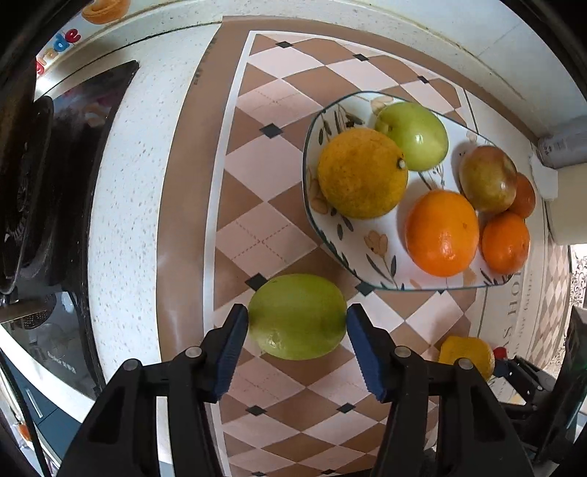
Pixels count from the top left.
<question>Which lies at a shorter distance from the camera: the speckled white counter located at [128, 206] or the green fruit located at [297, 317]?</question>
<answer>the green fruit</answer>
<question>Which lies at a shorter distance from the camera: the spot at pixel [413, 219] or the brown-and-cream diamond-patterned mat located at [256, 175]?</question>
<answer>the spot at pixel [413, 219]</answer>
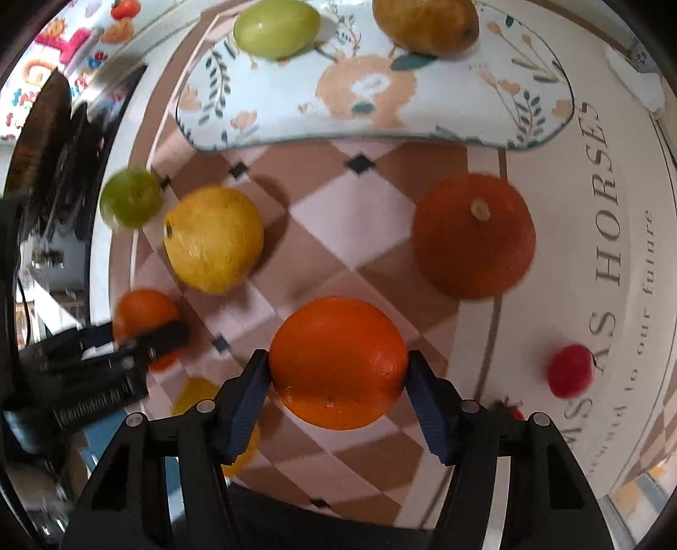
<question>Which lies at a shorter distance from the camera: the dark orange fruit located at [473, 235] or the patterned plate located at [465, 114]?</question>
<answer>the dark orange fruit</answer>
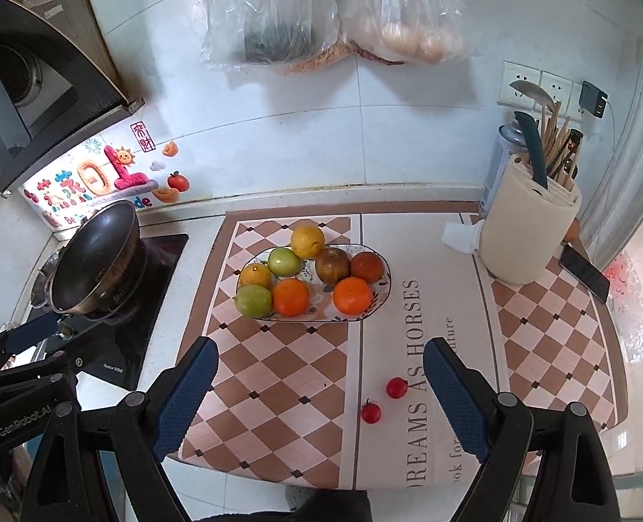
<question>Which lies at a shorter distance from the camera: the spot at pixel [346, 418] or the plate located at [381, 291]?</question>
<answer>the spot at pixel [346, 418]</answer>
